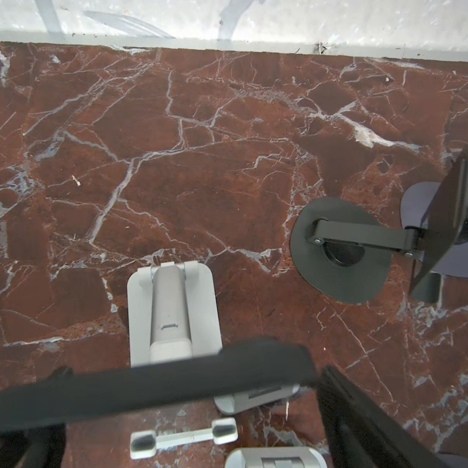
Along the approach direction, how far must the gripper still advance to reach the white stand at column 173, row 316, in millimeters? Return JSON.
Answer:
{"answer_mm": 47}
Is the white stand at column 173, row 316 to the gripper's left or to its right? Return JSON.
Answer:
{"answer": "left"}
